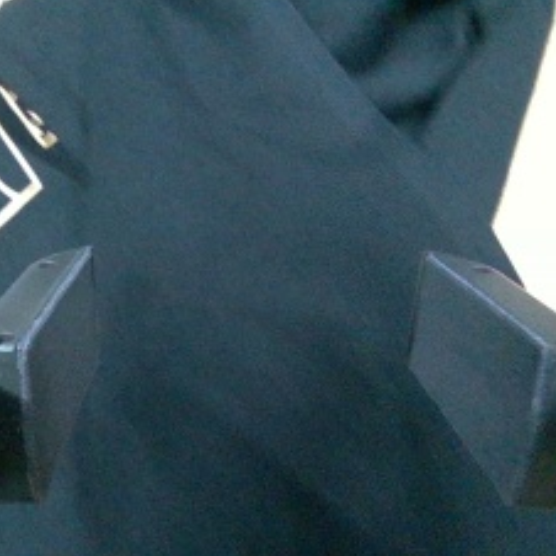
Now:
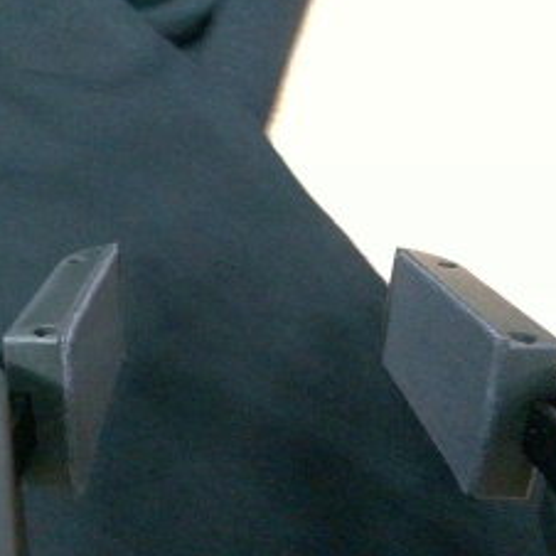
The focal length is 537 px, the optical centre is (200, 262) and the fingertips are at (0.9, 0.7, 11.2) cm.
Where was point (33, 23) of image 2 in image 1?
[247, 82]
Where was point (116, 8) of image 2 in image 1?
[333, 76]
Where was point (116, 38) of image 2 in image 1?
[331, 110]
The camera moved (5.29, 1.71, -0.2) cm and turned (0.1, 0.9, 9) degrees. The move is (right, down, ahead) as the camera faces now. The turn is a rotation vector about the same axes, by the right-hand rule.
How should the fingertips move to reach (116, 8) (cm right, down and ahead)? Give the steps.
Same point in image 1: (333, 76)
Lens distortion: small
With the camera's turn undone = (333, 76) rotated by (-0.1, -0.9, -9) degrees = (294, 60)
Shift in x = 294 - 116 = 178 px
Pixels from centre = 294 - 200 = 94 px
Depth = (focal length · move right - pixels from centre · move ahead) / shift = (537 · 5.29 - 94 · (-0.2)) / 178 = (2840.73 - (-18.8)) / 178 = 2859.53 / 178 = 16.1 cm
Right of the camera = (x - centre x) · depth / focal length = (116 - 200) · 16.1 / 537 = -2.5 cm
Down from the camera = (y - centre y) · depth / focal length = (8 - 262) · 16.1 / 537 = -7.6 cm
Offset = (right, down, depth) - fingertips = (-2.5, -7.6, 16.1) - (0.9, 0.7, 11.2) = (-3.4, -8.3, 4.9) cm
Between the fingers? no
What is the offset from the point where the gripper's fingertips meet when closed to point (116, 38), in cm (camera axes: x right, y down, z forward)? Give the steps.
Same point in image 1: (331, 110)
Lens distortion: small
With the camera's turn undone = (331, 110) rotated by (-0.1, -0.9, -9) degrees = (297, 94)
Shift in x = 297 - 116 = 181 px
Pixels from centre = 297 - 200 = 97 px
Depth = (focal length · move right - pixels from centre · move ahead) / shift = (537 · 5.29 - 97 · (-0.2)) / 181 = (2840.73 - (-19.4)) / 181 = 2860.13 / 181 = 15.8 cm
Right of the camera = (x - centre x) · depth / focal length = (116 - 200) · 15.8 / 537 = -2.5 cm
Down from the camera = (y - centre y) · depth / focal length = (38 - 262) · 15.8 / 537 = -6.6 cm
Offset = (right, down, depth) - fingertips = (-2.5, -6.6, 15.8) - (0.9, 0.7, 11.2) = (-3.4, -7.3, 4.6) cm
Between the fingers? no
